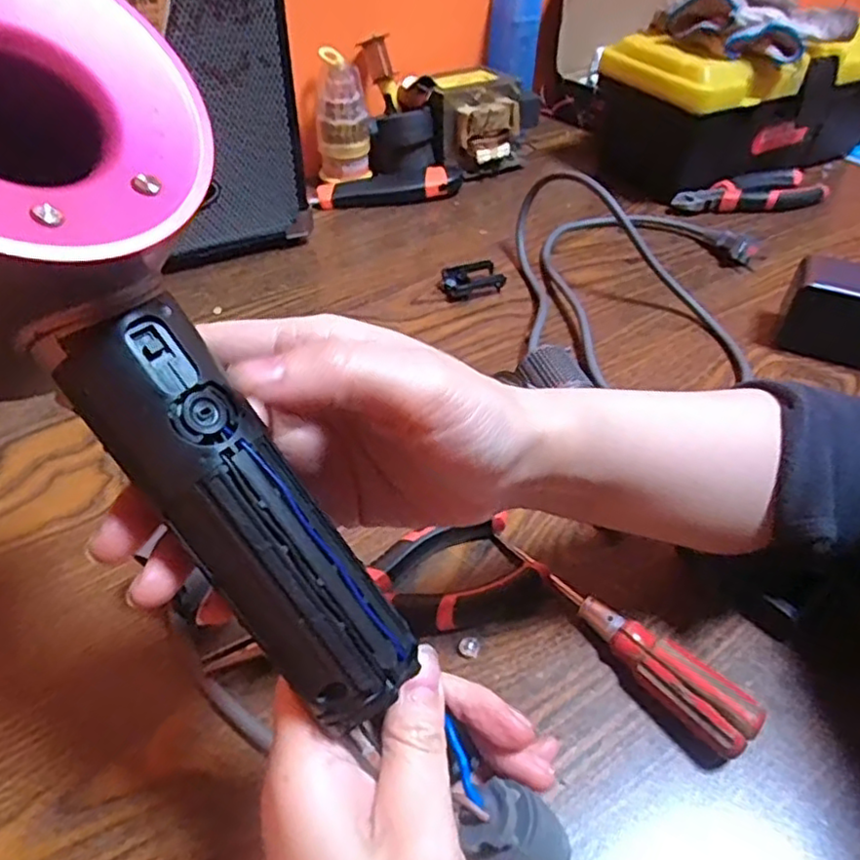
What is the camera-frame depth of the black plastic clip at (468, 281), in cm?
52.4
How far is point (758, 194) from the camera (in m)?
0.604
